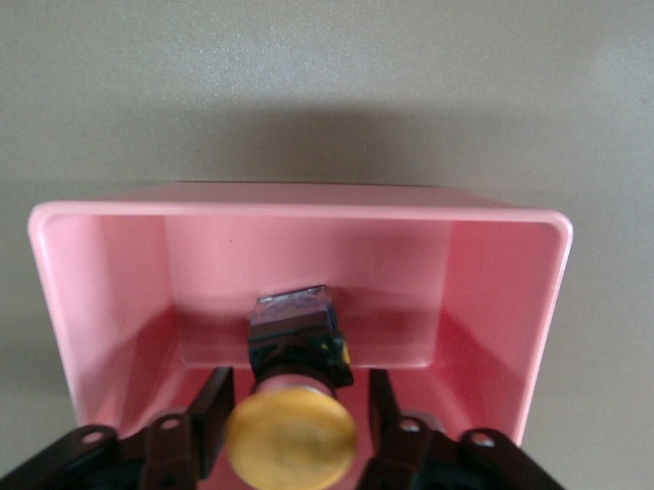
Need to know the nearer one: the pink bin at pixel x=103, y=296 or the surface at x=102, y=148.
the pink bin at pixel x=103, y=296
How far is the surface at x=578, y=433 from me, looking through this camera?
about 22.9 cm
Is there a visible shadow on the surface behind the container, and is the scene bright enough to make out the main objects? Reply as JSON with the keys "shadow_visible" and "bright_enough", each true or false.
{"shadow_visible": true, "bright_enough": true}
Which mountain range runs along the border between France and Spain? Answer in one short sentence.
The Pyrenees run along the border between France and Spain.
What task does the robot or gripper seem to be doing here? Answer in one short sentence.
It seems to be picking up an item from a bin or placing one into it.
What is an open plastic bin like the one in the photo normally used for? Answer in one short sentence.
It is normally used for holding or storing things.
